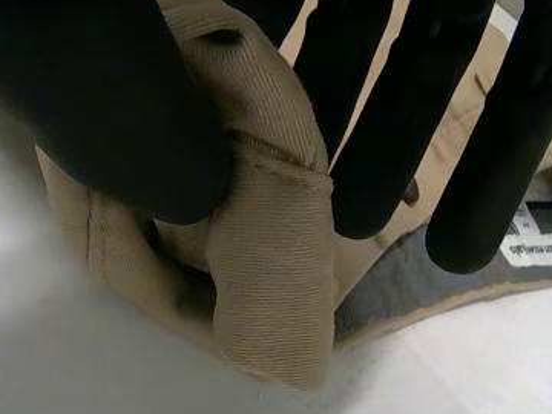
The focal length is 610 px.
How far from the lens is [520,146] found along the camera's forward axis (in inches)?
4.97

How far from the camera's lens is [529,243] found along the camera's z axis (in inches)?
11.12

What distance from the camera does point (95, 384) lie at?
0.132 metres

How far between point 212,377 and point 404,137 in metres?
0.074

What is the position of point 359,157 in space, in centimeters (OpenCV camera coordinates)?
(1.9, -1.1, 14.0)

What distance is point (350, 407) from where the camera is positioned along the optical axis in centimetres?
16.3

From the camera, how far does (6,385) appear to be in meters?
0.122

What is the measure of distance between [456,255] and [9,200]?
0.365 ft

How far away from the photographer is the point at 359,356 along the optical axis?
178 millimetres

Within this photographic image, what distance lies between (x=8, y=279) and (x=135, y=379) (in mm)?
38

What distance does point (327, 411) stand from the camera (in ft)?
0.516

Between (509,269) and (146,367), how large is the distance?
17.6 cm

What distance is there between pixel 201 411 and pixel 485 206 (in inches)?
3.11

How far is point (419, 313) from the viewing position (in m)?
0.205

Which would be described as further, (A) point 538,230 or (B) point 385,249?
(A) point 538,230

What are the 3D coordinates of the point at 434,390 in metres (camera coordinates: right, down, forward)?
(0.049, 0.057, 0.184)

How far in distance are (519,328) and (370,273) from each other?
0.238ft

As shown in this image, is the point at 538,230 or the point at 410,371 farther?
the point at 538,230

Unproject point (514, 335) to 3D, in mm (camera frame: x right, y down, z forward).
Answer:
(91, 49, 227)

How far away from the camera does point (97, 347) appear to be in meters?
0.138
